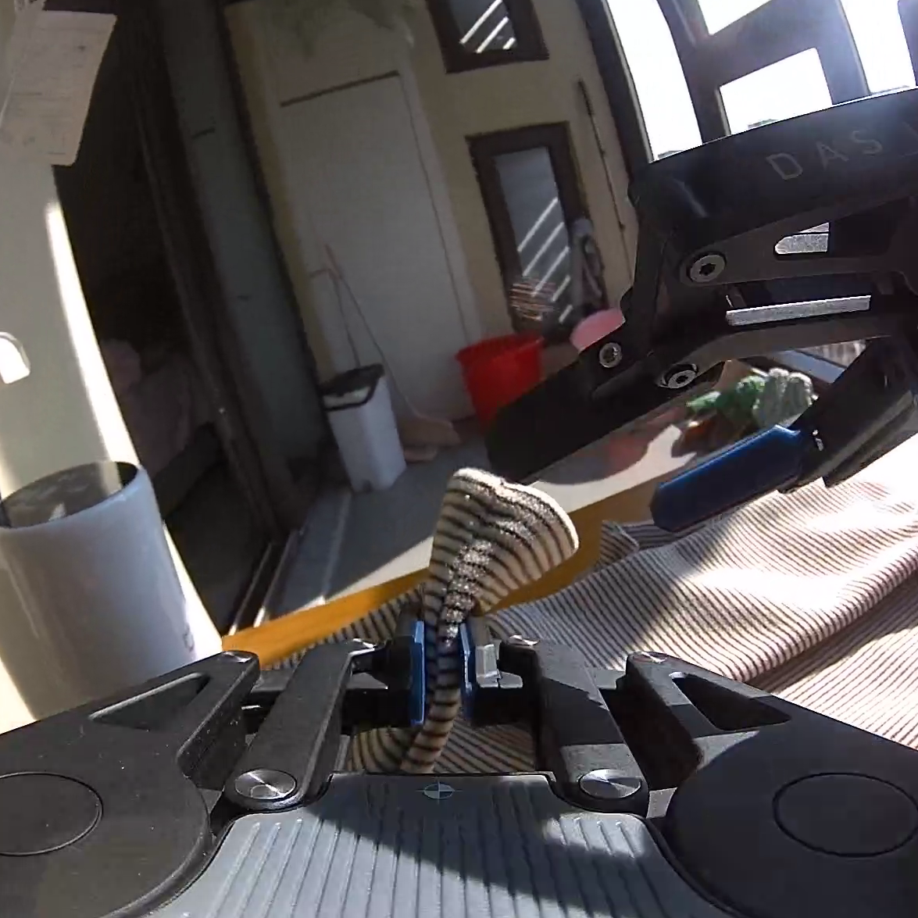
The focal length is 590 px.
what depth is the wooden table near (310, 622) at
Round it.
Estimated at 42 centimetres.
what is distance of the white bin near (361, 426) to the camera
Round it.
198 centimetres from the camera.
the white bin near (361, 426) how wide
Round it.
23 centimetres wide.
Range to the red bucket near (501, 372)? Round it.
About 219 centimetres from the camera.
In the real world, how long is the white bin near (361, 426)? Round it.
I'd say 44 centimetres.
